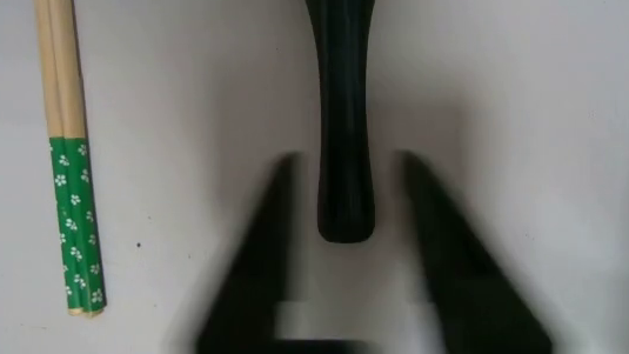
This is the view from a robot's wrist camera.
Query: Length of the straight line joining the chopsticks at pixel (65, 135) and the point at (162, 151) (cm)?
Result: About 4.1 cm
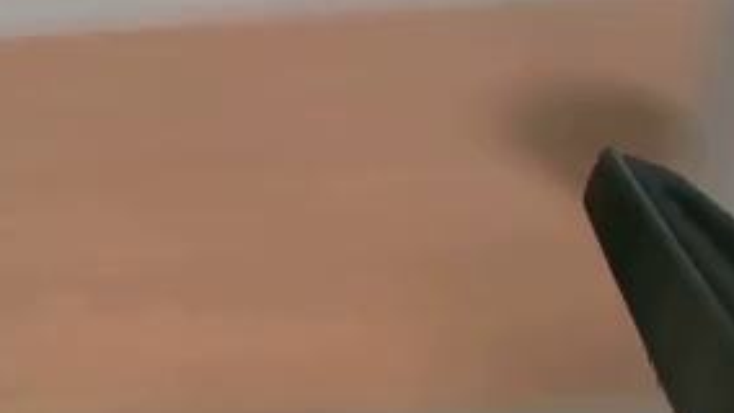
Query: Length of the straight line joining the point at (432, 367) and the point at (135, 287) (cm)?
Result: About 17.3 cm
